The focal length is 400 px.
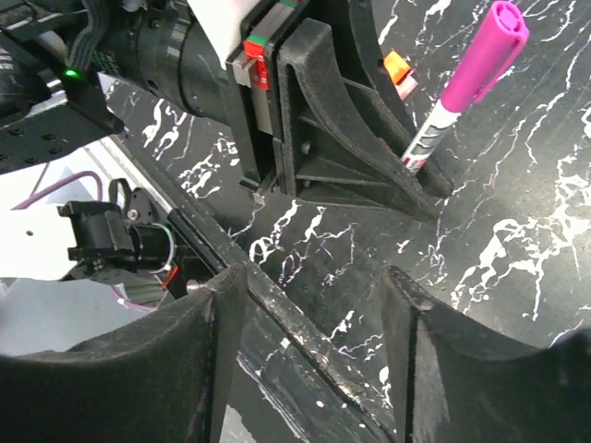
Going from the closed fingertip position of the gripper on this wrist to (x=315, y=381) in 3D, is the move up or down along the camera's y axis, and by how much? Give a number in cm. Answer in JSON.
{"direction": "down", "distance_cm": 15.6}

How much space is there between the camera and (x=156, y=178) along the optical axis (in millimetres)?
579

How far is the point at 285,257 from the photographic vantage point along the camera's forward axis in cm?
46.3

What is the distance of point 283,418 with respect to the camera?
450 mm

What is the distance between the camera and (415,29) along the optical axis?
1.312ft

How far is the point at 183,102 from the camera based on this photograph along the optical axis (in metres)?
0.199

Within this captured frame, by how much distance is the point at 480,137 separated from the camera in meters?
0.361

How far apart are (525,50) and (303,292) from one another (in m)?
0.326

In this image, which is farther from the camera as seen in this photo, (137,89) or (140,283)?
(137,89)

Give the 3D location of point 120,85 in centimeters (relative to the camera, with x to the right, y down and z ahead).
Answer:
(-26.3, -20.6, 63.1)

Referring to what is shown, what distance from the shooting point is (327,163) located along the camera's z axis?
0.198 metres

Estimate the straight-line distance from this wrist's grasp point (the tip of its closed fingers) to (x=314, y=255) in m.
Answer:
0.296

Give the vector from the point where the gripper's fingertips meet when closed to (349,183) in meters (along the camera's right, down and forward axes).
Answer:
(0.021, -0.038, 0.049)

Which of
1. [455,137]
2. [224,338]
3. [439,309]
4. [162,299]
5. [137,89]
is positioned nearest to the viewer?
[439,309]

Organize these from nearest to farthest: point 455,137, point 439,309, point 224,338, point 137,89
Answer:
point 439,309 < point 224,338 < point 455,137 < point 137,89

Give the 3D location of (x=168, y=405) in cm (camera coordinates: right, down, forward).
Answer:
(-2.4, 3.6, 7.9)

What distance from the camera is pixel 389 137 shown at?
195 millimetres

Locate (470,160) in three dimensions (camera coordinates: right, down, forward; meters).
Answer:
(0.166, -0.058, 0.365)

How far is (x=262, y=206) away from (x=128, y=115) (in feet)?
0.927

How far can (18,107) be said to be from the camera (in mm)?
192

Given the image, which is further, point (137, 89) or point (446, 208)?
point (137, 89)

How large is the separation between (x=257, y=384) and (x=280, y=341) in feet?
0.197

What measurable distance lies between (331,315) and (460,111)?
0.317 meters

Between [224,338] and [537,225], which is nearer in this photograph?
[224,338]

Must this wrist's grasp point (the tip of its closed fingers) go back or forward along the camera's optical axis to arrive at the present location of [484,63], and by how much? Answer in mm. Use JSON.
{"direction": "back", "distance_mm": 24}

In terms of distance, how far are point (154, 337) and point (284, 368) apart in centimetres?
40.1

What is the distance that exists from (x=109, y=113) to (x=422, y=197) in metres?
0.171
